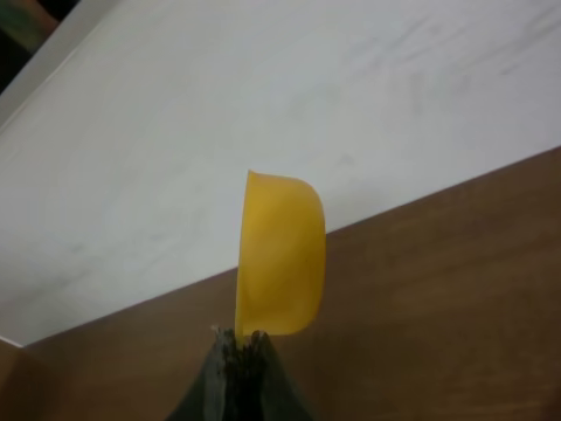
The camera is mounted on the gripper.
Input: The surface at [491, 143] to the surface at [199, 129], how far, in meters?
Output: Best guess: 0.313 meters.
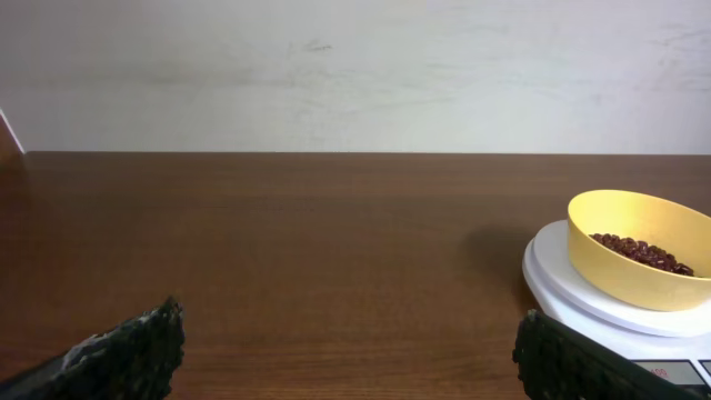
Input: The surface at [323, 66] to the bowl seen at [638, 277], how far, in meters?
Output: Best guess: 0.470 meters.
